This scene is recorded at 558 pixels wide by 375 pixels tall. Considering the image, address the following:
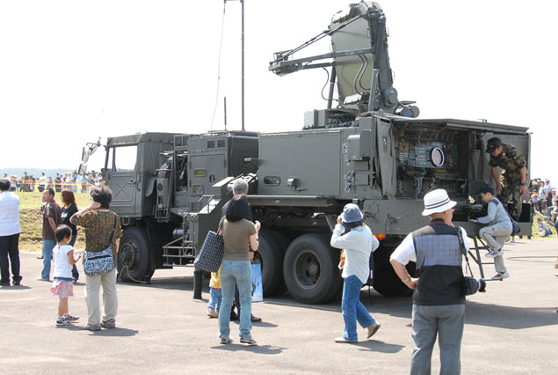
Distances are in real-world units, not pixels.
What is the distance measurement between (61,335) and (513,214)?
7293 mm

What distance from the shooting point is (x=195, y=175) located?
1472 centimetres

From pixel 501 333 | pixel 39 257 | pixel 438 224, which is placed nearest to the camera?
pixel 438 224

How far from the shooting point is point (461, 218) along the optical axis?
1143cm

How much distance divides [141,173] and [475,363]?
979 centimetres

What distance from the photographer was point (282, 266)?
500 inches

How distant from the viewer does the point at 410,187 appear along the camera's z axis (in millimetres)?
11541

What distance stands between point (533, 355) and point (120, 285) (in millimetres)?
9125

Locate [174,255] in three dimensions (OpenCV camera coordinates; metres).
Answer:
(-2.04, 1.33, 14.43)

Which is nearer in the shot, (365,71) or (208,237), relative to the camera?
(208,237)

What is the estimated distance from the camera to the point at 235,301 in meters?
9.95

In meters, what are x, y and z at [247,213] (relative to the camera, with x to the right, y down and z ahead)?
(-0.37, 0.31, 8.71)

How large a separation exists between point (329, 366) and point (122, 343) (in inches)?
98.8

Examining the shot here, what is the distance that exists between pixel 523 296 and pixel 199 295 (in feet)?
18.6

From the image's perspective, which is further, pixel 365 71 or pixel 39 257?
pixel 39 257

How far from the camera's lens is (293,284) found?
12.2m

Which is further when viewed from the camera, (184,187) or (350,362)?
(184,187)

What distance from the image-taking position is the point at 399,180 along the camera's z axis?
37.4ft

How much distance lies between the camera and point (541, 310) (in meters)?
11.3

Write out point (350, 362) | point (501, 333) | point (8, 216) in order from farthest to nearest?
point (8, 216) → point (501, 333) → point (350, 362)

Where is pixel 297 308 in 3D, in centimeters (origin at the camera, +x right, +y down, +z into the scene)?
(29, 192, 1164)

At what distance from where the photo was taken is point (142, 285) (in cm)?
1497

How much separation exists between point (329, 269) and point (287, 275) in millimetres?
1004
